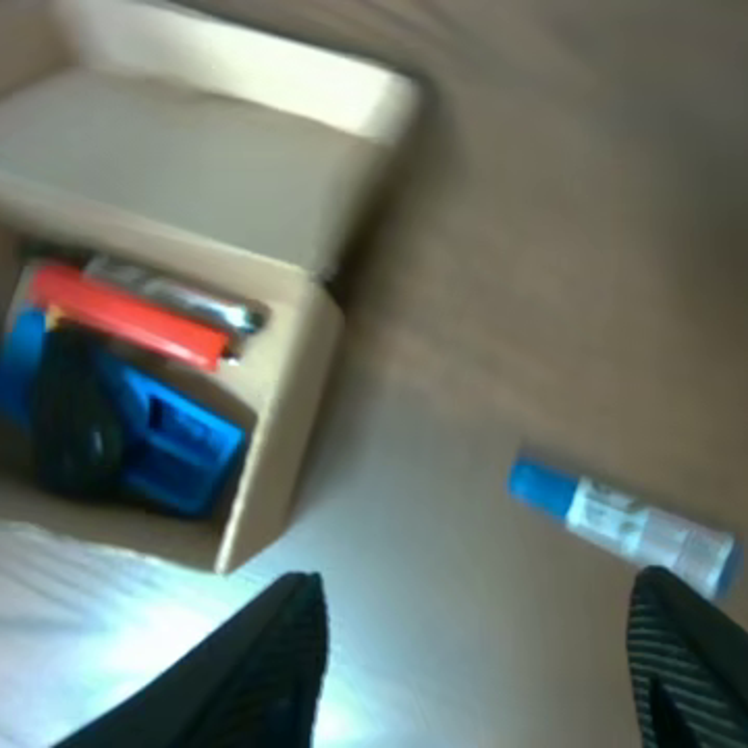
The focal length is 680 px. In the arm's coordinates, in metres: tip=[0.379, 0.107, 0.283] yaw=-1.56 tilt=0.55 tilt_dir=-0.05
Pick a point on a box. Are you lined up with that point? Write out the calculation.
Box: at (190, 154)
Where the gripper would land: (457, 493)
Error right in the image ≈ -0.140 m
Error up in the image ≈ 0.176 m
Image right, in the arm's axes = (cos(yaw), sin(yaw)) = (cos(-1.56), sin(-1.56)) = (0.011, -1.000)
Image up, in the arm's axes = (-sin(yaw), cos(yaw)) = (1.000, 0.011)
Move = error right * image right + error up * image up = -0.140 * (0.011, -1.000) + 0.176 * (1.000, 0.011) = (0.174, 0.142) m
New position = tip + move = (0.379, 0.107) + (0.174, 0.142) = (0.553, 0.249) m
Length of the move = sqrt(0.174^2 + 0.142^2) = 0.225 m
Lined up (within 0.02 m)? 0.225 >= 0.02, so no
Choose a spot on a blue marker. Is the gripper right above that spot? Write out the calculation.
Blue marker: at (655, 539)
Where the gripper would land: (457, 493)
Error right in the image ≈ 0.114 m
Error up in the image ≈ -0.026 m
Image right, in the arm's axes = (cos(yaw), sin(yaw)) = (cos(-1.56), sin(-1.56)) = (0.011, -1.000)
Image up, in the arm's axes = (-sin(yaw), cos(yaw)) = (1.000, 0.011)
Move = error right * image right + error up * image up = 0.114 * (0.011, -1.000) + (-0.026) * (1.000, 0.011) = (-0.025, -0.114) m
New position = tip + move = (0.379, 0.107) + (-0.025, -0.114) = (0.354, -0.007) m
Length of the move = sqrt((-0.025)^2 + (-0.114)^2) = 0.117 m
Lined up (within 0.02 m)? 0.117 >= 0.02, so no
